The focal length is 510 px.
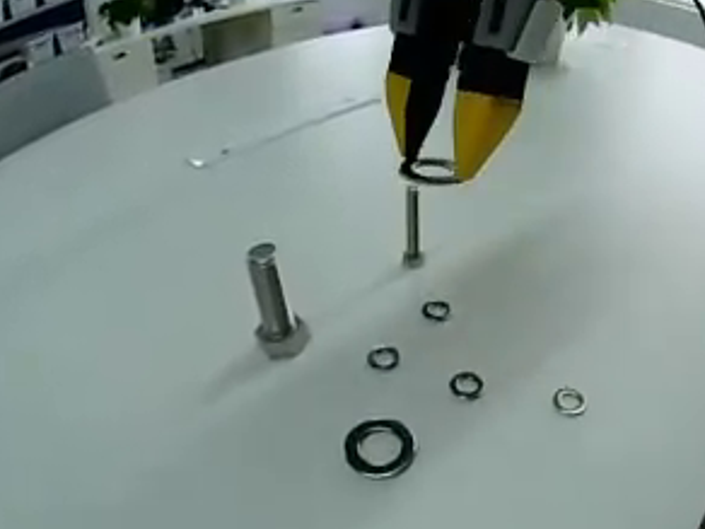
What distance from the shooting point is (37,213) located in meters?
0.561

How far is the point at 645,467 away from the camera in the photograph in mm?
210

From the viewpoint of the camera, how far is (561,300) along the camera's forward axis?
32.3 cm

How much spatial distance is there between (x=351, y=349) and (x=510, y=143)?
0.371 metres

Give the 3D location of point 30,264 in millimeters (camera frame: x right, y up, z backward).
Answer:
(-333, 16, -453)

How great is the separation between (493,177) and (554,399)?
0.284m

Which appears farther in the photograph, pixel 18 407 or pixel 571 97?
pixel 571 97

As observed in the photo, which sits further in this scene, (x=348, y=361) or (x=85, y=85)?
(x=85, y=85)

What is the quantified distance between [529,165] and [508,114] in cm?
31.8

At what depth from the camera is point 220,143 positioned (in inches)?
25.21

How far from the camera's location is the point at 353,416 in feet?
0.850

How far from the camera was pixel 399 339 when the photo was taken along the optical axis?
30.5 cm

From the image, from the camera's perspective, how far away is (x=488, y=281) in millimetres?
346

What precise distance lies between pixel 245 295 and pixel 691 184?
47.8 cm

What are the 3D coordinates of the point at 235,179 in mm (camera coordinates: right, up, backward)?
(-125, 93, -533)

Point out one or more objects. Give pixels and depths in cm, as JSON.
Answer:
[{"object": "thin small bolt", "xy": [411, 223], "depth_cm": 35.0}, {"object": "large bolt", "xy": [274, 295], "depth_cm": 28.4}]

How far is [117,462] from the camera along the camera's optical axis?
0.808 ft
